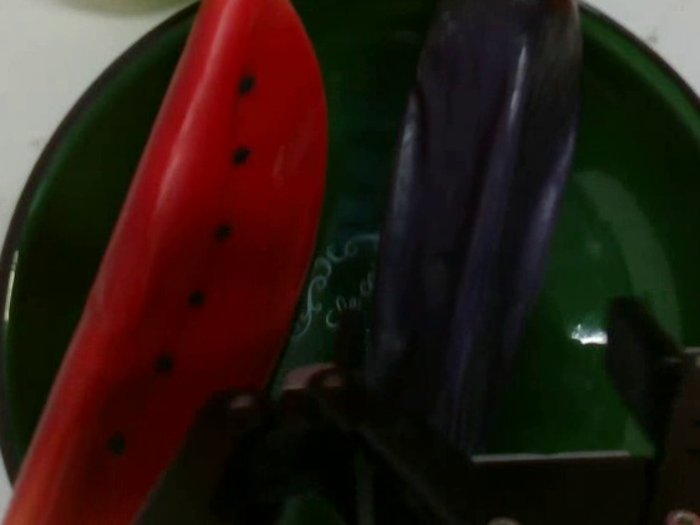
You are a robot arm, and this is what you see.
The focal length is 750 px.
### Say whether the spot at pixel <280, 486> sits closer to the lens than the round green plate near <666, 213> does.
Yep.

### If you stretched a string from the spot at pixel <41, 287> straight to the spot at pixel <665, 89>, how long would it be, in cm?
18.9

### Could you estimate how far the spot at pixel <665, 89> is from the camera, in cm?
21.2

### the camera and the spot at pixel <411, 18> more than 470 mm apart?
Nope.

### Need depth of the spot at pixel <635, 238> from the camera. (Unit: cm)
23.1

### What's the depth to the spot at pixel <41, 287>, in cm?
22.6

